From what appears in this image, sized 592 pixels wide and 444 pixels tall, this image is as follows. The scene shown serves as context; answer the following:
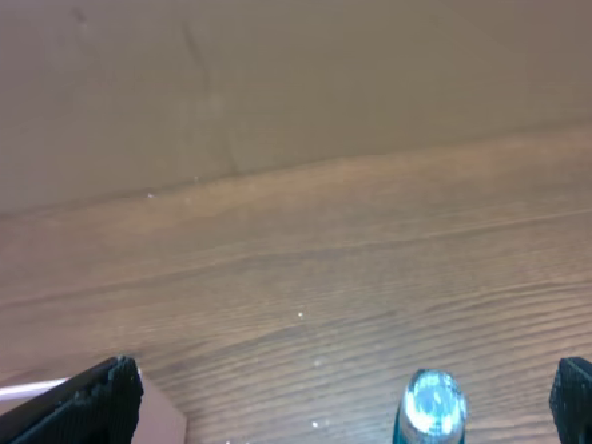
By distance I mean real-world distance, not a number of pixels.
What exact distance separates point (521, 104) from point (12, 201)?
70.6 centimetres

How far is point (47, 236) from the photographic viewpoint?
604 mm

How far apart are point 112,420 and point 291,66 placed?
47.1 centimetres

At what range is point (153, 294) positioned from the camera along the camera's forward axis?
50.3 cm

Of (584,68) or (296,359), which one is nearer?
(296,359)

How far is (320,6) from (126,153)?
12.09 inches

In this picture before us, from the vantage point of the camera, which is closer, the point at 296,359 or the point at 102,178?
the point at 296,359

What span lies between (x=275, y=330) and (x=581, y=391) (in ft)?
1.244

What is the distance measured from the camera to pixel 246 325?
1.483 feet

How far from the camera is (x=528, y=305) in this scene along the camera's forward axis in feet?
1.330

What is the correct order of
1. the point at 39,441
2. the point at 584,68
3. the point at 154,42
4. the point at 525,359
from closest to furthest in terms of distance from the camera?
the point at 39,441 → the point at 525,359 → the point at 154,42 → the point at 584,68

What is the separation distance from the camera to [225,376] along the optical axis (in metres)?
0.419

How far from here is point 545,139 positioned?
0.560m

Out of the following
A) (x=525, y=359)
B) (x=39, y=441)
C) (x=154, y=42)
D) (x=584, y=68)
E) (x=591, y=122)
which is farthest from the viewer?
(x=591, y=122)

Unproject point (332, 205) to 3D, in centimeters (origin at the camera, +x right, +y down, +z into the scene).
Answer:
(4.7, -2.1, 54.8)

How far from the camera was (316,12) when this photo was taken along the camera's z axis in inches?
18.22

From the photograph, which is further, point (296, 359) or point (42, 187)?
point (42, 187)

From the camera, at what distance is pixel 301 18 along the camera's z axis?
0.466 meters

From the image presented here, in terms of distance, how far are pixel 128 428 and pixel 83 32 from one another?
0.480 metres

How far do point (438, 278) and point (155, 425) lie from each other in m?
0.293

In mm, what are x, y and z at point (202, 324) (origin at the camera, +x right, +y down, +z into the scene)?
(-96, 107, 464)

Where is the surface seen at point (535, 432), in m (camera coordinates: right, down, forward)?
(0.194, 0.171, 0.331)

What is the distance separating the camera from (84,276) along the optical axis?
0.542 meters
